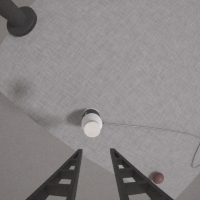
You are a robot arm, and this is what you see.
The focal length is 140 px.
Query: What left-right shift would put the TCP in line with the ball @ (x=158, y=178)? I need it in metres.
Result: right: 0.194m
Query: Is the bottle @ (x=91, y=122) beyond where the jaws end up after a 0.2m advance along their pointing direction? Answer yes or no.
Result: no
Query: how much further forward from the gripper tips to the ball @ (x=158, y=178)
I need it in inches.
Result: 7.0in
